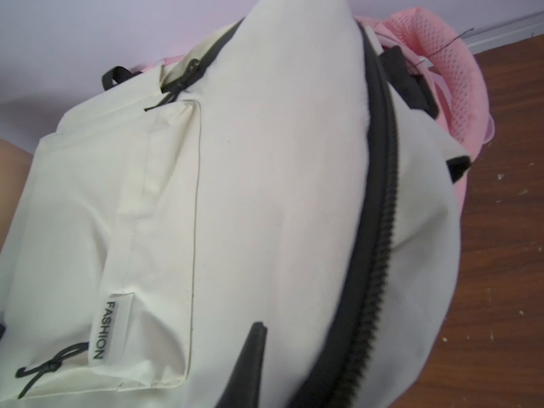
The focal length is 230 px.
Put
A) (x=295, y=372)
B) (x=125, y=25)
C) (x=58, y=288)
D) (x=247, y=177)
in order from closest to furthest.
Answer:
(x=295, y=372) → (x=247, y=177) → (x=58, y=288) → (x=125, y=25)

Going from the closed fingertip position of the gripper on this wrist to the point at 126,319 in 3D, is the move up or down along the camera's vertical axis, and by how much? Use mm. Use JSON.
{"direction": "down", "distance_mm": 31}

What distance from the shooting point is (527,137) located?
0.245 m

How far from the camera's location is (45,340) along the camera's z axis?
0.198m

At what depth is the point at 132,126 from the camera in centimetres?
24.4

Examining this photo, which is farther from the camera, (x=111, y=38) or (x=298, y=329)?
(x=111, y=38)

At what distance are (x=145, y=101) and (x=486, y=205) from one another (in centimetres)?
37.5

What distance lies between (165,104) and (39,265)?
212 millimetres

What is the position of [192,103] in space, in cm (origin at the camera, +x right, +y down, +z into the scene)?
(-7.9, -9.3, 22.3)

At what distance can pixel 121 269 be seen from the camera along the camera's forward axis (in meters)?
0.191

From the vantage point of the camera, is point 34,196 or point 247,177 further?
point 34,196

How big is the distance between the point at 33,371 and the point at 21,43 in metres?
0.391

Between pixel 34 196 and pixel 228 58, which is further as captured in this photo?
pixel 34 196

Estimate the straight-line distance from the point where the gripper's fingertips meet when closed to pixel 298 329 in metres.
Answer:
0.014

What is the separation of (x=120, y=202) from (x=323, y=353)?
8.61 inches

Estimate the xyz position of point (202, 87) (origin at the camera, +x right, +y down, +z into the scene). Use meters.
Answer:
(-0.070, -0.108, 0.225)

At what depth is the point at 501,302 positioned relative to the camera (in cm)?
21.0

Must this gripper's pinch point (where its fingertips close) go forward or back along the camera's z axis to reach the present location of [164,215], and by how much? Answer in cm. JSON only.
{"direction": "forward", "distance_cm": 9.7}

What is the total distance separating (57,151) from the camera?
0.941 feet

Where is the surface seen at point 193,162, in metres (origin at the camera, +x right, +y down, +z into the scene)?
(-0.069, -0.034, 0.199)

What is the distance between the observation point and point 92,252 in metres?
0.224

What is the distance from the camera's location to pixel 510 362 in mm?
197

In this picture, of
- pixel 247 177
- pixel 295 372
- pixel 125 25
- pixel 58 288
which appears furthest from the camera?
pixel 125 25

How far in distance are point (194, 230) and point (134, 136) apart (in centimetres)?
13.6

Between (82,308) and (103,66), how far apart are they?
311 millimetres

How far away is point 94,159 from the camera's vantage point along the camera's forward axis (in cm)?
25.7

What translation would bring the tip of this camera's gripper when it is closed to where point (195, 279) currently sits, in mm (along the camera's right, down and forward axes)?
(-53, 1, 71)
